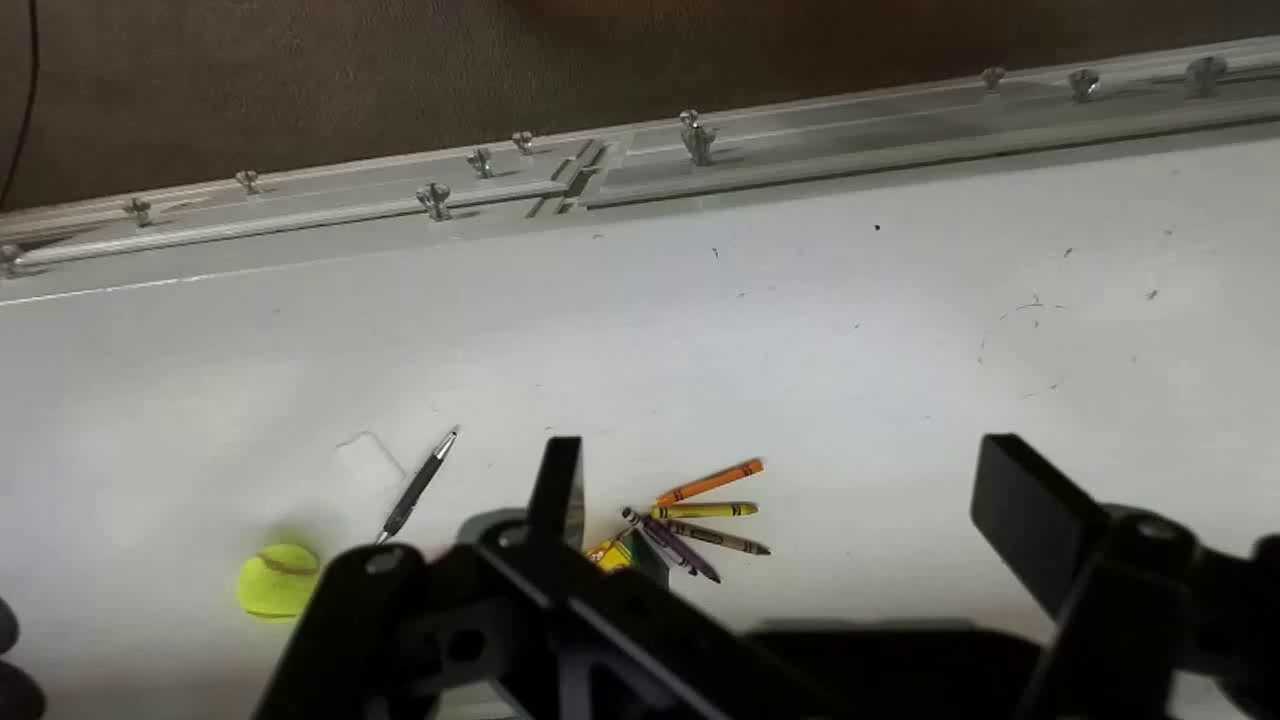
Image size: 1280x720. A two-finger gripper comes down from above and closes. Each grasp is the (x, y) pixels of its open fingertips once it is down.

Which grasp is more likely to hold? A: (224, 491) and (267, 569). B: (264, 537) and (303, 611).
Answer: B

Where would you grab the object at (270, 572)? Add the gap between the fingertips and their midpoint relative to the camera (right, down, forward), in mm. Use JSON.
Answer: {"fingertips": [[228, 556], [325, 596]], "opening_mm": 83, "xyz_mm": [-301, 174, 603]}

